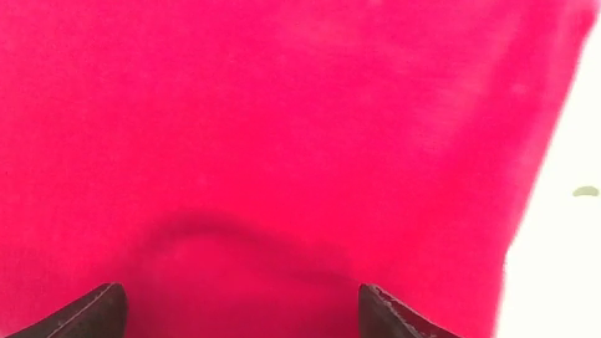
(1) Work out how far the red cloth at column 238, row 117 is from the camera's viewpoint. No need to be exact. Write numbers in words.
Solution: One hundred sixty-five millimetres
